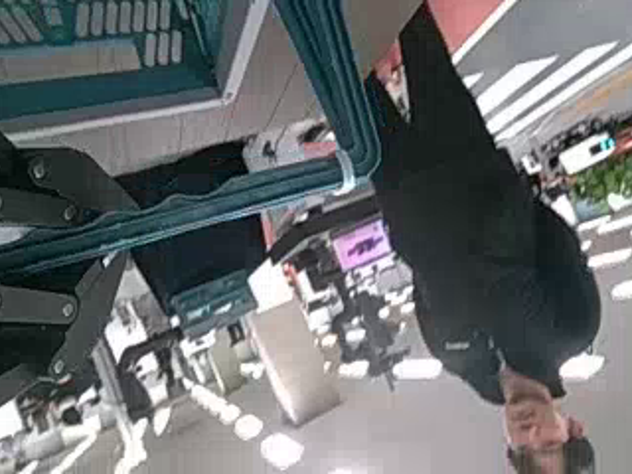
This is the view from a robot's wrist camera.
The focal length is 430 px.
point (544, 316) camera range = 1.1m
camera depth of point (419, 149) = 1.3m
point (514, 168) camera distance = 1.2m
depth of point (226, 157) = 2.5m
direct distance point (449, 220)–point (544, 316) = 0.4m
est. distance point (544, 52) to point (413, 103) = 2.6m
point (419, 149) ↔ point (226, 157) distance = 1.5m
